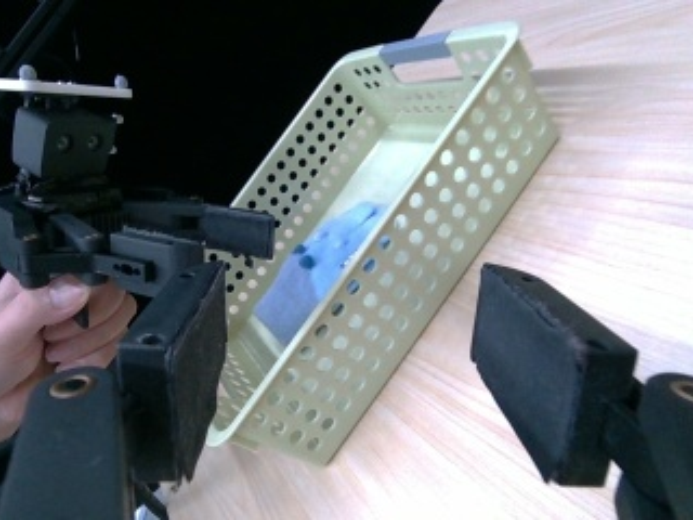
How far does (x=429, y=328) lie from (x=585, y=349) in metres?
0.248

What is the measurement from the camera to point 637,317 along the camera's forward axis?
22.9cm

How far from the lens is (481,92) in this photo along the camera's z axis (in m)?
0.265

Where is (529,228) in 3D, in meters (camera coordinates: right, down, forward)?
(0.110, -0.019, 0.297)

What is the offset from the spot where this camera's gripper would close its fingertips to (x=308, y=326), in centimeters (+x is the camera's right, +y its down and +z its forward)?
(-1.9, 2.9, 13.9)

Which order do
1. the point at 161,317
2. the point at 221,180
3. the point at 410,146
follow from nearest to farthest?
the point at 161,317 < the point at 410,146 < the point at 221,180

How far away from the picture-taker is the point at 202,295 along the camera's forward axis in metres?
0.082

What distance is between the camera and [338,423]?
289 millimetres

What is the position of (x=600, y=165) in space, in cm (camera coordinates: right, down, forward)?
(14.7, -5.5, 28.7)

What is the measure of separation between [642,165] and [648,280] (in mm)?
73

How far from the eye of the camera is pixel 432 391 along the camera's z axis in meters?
0.280

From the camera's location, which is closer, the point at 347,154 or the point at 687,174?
the point at 687,174

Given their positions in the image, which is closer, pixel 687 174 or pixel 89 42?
pixel 687 174

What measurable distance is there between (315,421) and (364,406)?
3.6 centimetres

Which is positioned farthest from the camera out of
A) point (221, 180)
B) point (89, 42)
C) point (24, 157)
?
point (221, 180)

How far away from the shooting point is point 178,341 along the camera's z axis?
6.9 centimetres

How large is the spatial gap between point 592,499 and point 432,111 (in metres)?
0.302

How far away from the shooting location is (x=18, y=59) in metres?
0.733

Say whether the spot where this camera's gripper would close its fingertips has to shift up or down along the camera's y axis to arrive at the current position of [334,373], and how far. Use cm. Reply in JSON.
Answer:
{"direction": "down", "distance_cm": 6.0}

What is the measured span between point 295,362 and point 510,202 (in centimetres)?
17.1

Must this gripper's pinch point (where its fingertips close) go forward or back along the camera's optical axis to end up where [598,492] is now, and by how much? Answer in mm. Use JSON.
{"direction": "forward", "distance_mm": 88}

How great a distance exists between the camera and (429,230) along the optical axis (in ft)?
0.925

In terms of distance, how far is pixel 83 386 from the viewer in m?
0.064

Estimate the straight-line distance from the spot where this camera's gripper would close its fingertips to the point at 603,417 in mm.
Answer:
62

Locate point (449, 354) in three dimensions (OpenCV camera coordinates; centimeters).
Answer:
(6.0, 5.6, 28.6)

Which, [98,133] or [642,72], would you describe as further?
[642,72]

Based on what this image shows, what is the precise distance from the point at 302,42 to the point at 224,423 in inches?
33.57
